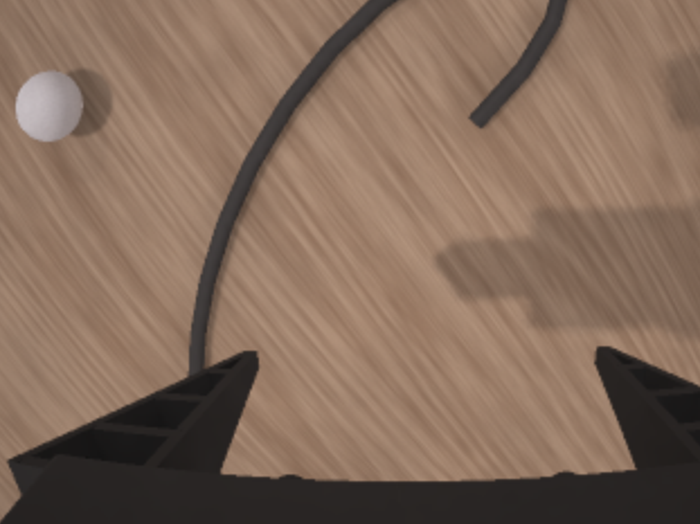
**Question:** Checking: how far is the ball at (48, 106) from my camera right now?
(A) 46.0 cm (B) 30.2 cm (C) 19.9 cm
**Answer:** C

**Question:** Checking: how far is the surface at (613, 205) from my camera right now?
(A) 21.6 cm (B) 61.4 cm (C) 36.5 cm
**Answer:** A

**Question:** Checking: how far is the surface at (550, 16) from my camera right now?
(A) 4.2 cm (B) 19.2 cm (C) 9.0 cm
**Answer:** B

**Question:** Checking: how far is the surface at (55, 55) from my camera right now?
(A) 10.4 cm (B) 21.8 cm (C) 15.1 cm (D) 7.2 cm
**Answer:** B

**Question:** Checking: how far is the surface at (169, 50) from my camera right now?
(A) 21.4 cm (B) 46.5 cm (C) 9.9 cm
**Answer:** A

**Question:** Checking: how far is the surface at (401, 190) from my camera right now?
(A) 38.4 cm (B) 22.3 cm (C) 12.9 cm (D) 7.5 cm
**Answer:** B

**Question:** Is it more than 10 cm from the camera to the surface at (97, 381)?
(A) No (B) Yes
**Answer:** B

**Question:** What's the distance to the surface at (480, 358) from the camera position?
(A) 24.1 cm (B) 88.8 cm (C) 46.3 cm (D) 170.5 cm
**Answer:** A

